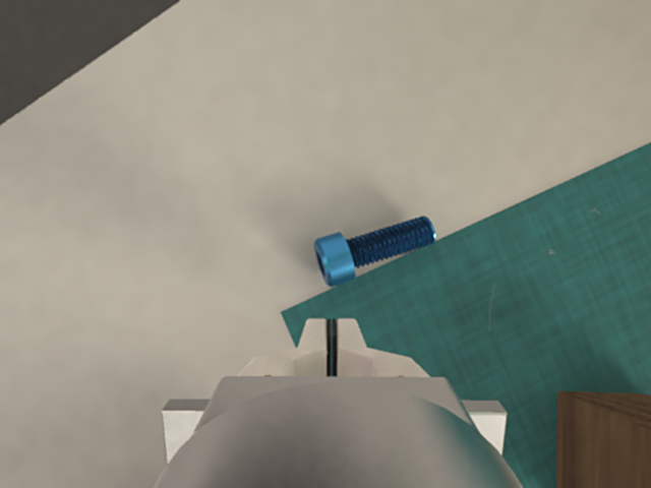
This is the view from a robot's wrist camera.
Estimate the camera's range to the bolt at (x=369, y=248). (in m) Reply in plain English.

That's 0.172m.

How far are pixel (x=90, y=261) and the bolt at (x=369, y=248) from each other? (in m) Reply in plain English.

approx 0.134m

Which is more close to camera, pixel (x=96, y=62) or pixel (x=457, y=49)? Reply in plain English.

Looks like pixel (x=96, y=62).

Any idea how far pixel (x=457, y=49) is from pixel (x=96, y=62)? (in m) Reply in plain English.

It comes to 0.195m.

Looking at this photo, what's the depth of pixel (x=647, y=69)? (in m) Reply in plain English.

0.226m.

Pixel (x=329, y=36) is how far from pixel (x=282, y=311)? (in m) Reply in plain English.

Looks like 0.152m.

